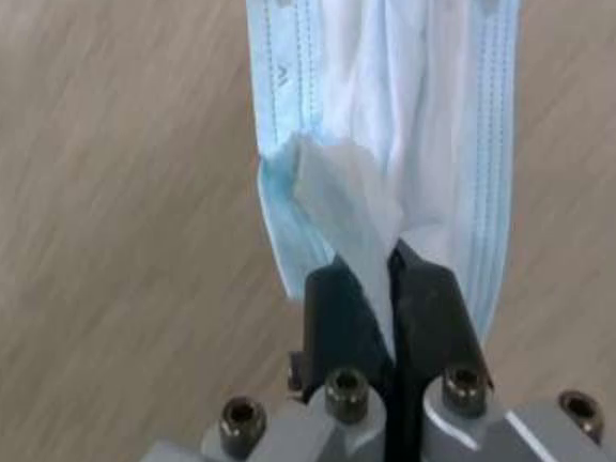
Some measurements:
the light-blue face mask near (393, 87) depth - 14.6 cm
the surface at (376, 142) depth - 14.6 cm
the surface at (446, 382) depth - 9.3 cm
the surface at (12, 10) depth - 35.4 cm
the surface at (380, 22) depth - 14.9 cm
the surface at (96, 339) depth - 21.9 cm
